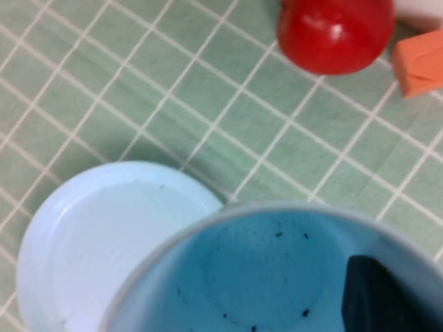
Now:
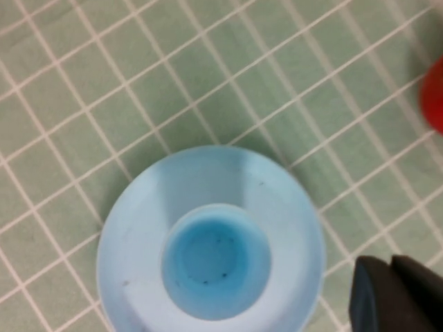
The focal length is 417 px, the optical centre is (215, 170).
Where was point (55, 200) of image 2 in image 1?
out of view
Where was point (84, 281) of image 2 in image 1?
out of view
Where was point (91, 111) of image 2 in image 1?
out of view
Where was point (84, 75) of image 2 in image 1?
out of view
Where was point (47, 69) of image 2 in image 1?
out of view
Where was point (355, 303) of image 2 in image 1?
on the gripper
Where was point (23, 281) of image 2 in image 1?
out of view
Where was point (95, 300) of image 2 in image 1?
out of view
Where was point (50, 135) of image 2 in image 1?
out of view
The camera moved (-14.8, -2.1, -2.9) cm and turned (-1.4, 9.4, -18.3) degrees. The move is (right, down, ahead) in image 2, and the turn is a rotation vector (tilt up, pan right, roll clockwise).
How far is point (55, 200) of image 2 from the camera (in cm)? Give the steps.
In image 1: out of view, so can't triangulate
Depth ≈ 37.3 cm
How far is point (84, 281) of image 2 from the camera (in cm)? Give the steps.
In image 1: out of view, so can't triangulate
Depth ≈ 36.4 cm
